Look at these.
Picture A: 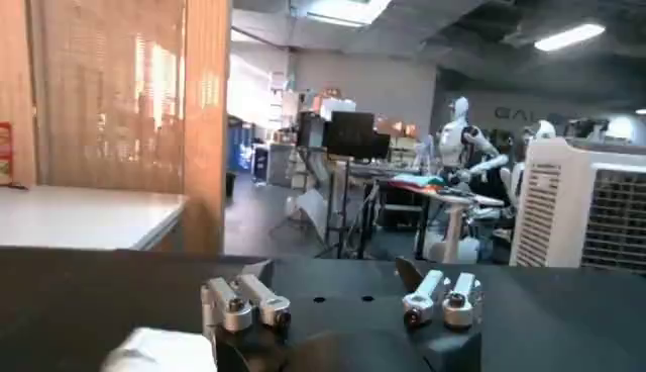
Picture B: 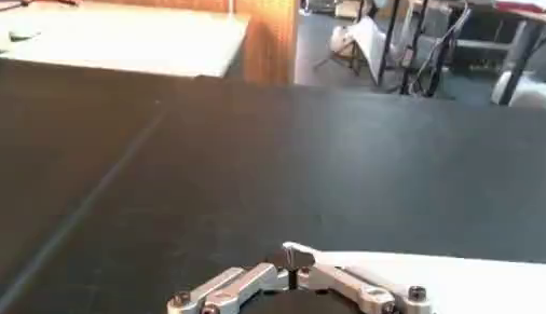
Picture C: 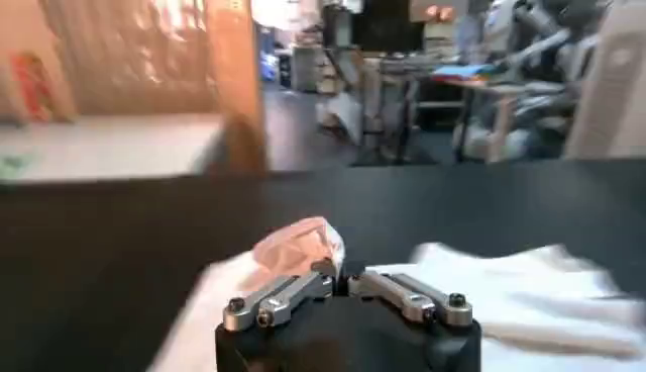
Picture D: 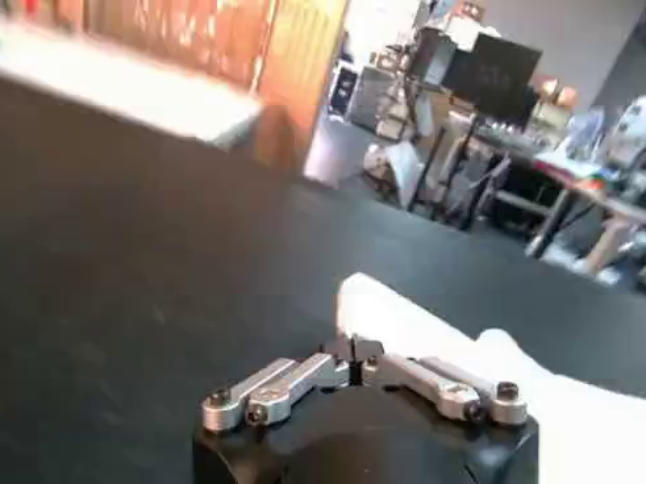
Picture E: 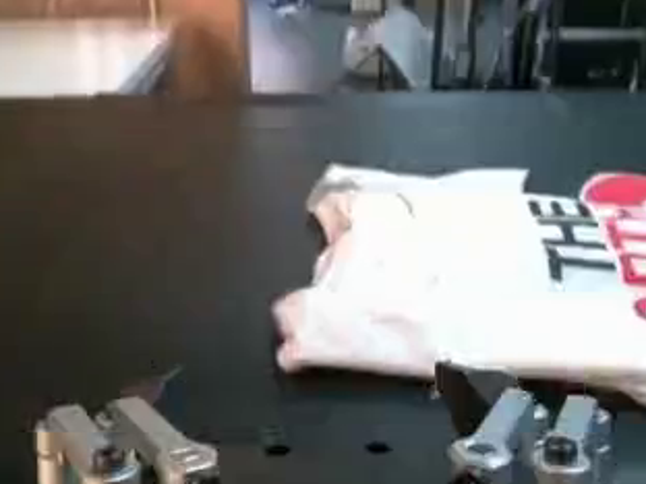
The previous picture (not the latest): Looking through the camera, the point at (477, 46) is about 2.2 m away.
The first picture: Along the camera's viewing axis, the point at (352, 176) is 2.7 m out.
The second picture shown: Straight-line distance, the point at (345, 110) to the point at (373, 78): 3.0 m.
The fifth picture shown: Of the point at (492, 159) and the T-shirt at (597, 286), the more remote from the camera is the point at (492, 159).
